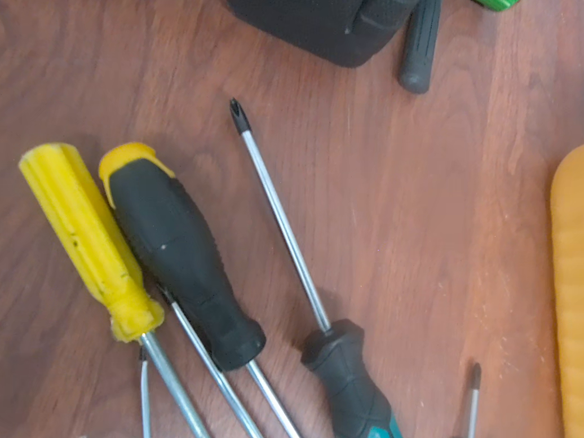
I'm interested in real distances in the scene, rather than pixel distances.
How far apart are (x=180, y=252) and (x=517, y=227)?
19.9 centimetres

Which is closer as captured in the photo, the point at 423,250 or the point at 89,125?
the point at 89,125

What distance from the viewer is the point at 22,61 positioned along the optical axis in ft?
0.529

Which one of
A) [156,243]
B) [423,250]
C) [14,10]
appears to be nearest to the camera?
[156,243]

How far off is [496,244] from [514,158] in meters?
0.057

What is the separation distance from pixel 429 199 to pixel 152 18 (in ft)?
0.512

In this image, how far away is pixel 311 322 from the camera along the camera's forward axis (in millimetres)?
179

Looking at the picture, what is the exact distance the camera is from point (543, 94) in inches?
9.67

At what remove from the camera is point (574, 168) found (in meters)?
0.214

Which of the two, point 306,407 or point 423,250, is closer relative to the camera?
point 306,407

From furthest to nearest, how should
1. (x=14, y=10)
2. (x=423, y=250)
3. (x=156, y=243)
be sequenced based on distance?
(x=423, y=250) > (x=14, y=10) > (x=156, y=243)

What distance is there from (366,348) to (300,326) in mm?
36

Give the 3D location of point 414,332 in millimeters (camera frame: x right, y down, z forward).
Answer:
(66, 57, 192)

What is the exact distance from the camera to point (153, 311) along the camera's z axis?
14.9cm

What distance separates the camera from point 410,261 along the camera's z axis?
0.198 metres

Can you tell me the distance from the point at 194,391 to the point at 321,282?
6.9cm

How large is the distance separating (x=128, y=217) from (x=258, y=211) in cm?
5.5

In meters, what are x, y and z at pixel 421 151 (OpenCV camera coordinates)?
(0.075, -0.036, 0.209)

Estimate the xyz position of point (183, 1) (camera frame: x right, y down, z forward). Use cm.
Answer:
(-4.6, -9.0, 18.2)

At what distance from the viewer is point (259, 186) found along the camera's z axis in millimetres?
180

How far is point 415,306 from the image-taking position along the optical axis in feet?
0.639

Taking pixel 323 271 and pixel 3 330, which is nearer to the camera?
pixel 3 330

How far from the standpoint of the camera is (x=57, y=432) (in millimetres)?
146
